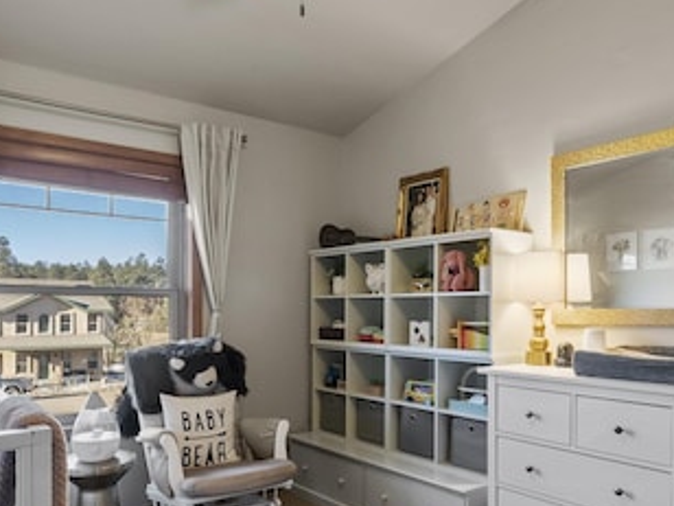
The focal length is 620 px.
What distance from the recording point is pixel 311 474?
3579 mm

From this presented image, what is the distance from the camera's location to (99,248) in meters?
3.27

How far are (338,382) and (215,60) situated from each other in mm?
1982

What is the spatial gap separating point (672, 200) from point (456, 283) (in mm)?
978

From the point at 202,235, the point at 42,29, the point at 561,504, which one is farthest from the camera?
the point at 202,235

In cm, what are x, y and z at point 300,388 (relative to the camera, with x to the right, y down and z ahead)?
(-24, 89, 392)

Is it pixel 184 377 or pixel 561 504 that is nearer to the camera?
pixel 561 504

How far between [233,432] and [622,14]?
258 centimetres

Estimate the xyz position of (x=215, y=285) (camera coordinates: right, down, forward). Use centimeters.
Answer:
(-71, 20, 350)

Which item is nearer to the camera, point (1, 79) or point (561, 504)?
point (561, 504)

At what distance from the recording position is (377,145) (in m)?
3.95

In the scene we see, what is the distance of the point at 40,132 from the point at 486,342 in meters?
2.44

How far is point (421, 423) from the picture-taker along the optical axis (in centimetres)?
324

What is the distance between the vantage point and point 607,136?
286 centimetres

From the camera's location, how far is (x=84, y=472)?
2.52 m

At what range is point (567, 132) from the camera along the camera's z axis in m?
3.00

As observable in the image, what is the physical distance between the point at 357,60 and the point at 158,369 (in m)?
1.94

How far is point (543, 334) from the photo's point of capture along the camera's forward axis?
290 centimetres

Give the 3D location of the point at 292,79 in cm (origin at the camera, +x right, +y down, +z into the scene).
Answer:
(-26, -95, 352)

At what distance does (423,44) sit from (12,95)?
2.09 meters

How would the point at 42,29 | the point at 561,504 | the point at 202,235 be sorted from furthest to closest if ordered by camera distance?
the point at 202,235
the point at 42,29
the point at 561,504

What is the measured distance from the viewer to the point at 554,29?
3057mm
